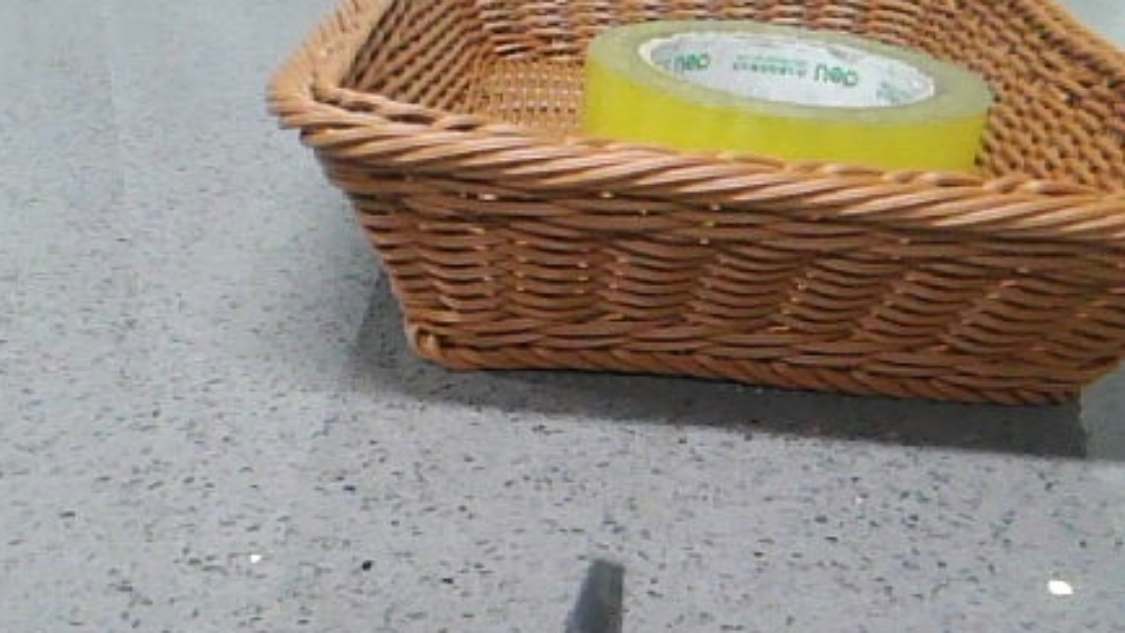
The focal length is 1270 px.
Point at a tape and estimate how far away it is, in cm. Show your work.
Pixel: (859, 118)
Endpoints: (588, 72), (985, 111)
Size in pixels = √((985 − 588)² + (111 − 72)²) = 399 px
Real size ≈ 10.2 cm
Distance from the camera = focal length × real size ÷ size in pixels = 1270 × 10.2 ÷ 399 = 32.5 cm
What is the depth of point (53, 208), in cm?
38.4
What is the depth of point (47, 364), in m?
0.299
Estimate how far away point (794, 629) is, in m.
0.236
